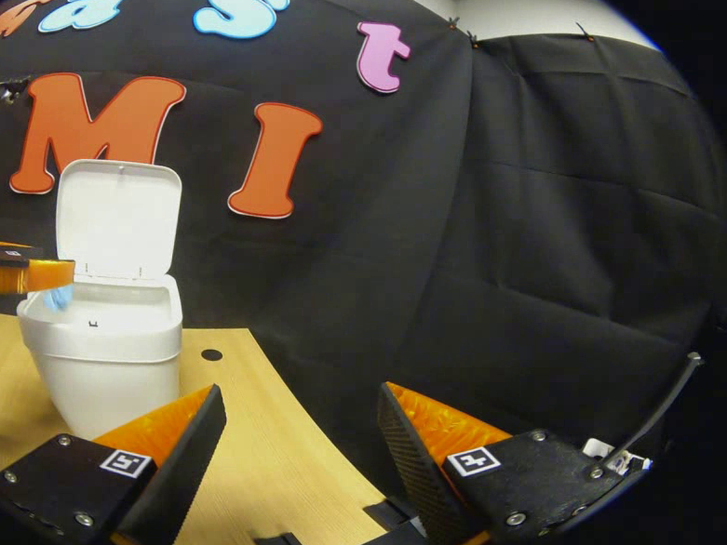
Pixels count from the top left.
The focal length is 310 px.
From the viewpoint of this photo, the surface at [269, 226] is 65.1 cm away.
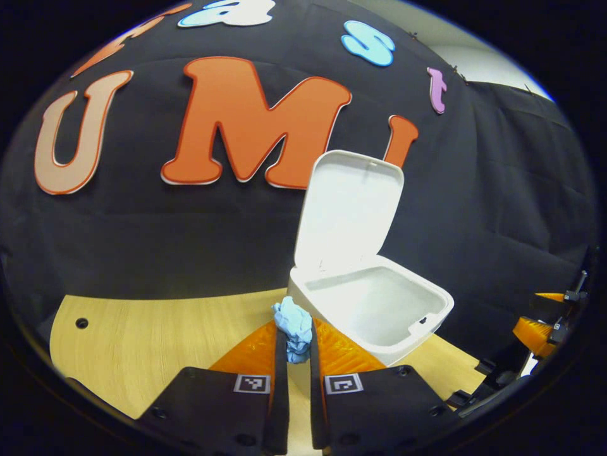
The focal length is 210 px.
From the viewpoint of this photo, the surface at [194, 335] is 34.8 cm away.
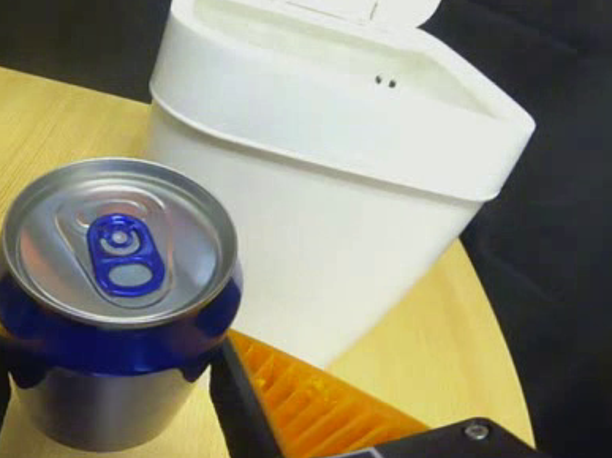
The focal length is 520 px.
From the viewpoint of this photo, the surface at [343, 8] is 36.1 cm away.
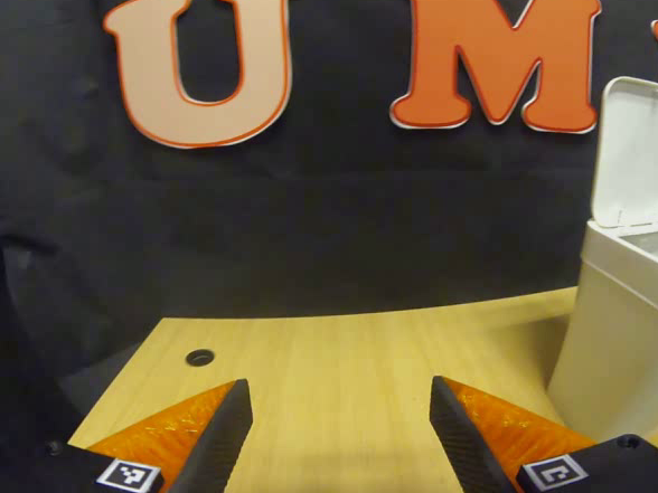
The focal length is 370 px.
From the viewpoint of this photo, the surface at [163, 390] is 43.5 cm away.
